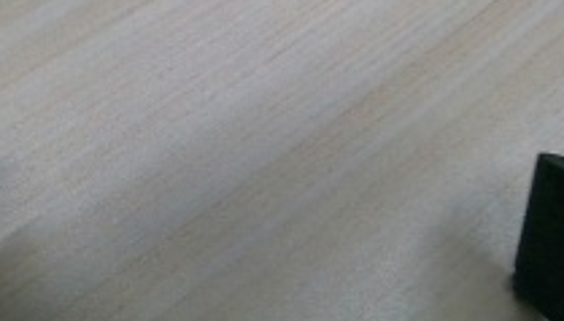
- What is the distance between the camera and the spot at pixel (505, 25)?
- 13.2 centimeters.
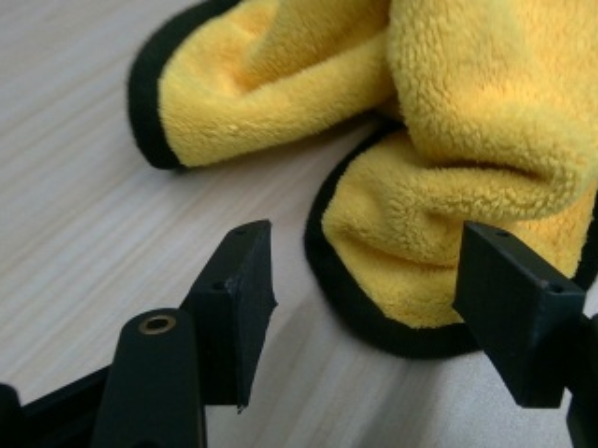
- What is the distance between the camera and the spot at pixel (114, 211)?
- 14.2 centimeters.
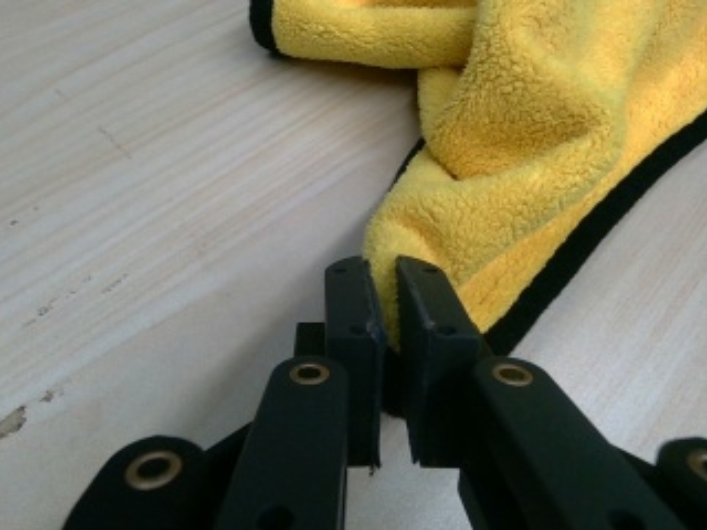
- What is the distance between the camera and the spot at pixel (173, 374)?
- 13.2 centimeters.
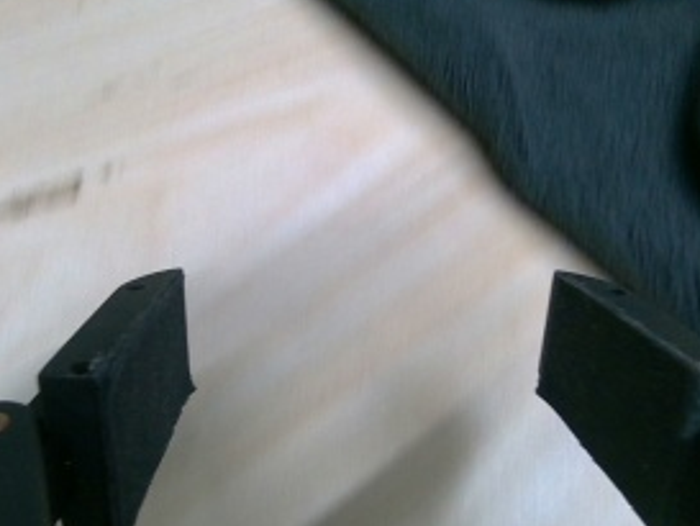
- What is the distance between the camera and the spot at pixel (6, 62)?
- 13.9 centimeters.
